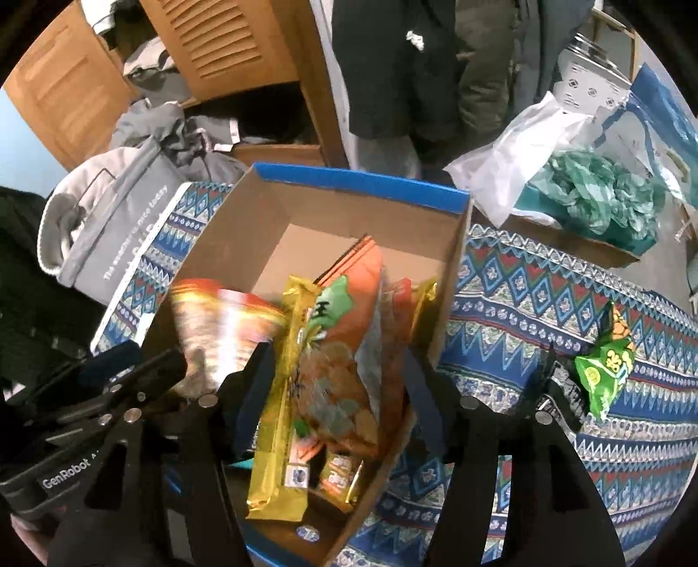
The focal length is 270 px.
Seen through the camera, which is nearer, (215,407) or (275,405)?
(215,407)

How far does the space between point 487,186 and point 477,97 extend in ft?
0.469

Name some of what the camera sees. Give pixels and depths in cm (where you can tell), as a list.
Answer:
- cloth (545, 297): 23.0 cm
- green packet (606, 362)
- orange bag (349, 331): 17.8 cm

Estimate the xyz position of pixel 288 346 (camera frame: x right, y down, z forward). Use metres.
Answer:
(-0.039, 0.051, 0.208)

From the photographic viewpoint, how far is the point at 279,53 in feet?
1.372

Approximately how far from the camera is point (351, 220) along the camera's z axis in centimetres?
28.6

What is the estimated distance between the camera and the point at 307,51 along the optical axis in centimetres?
44.2

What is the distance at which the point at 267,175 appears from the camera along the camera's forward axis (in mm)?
272

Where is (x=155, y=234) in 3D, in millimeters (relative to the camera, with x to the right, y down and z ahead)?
(-351, -91, 425)

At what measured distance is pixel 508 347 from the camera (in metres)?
0.218

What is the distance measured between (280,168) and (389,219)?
0.122 m

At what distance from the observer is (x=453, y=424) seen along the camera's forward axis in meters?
0.068

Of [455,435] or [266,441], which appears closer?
[455,435]

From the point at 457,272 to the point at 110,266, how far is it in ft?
1.882

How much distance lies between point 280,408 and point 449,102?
1.591 ft

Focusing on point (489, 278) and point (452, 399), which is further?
point (489, 278)

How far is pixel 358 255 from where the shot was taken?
208 mm

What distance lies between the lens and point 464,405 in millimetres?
73
